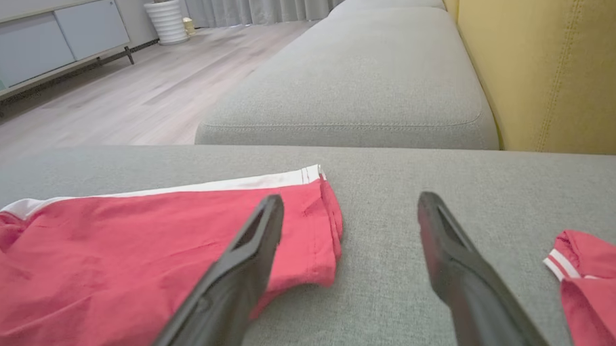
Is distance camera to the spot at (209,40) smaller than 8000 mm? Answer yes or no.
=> yes
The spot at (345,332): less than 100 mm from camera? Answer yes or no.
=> no
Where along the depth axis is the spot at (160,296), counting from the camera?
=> about 202 mm
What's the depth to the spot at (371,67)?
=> about 676 mm
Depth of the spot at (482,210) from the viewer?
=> about 263 mm
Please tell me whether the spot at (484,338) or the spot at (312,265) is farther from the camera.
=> the spot at (312,265)
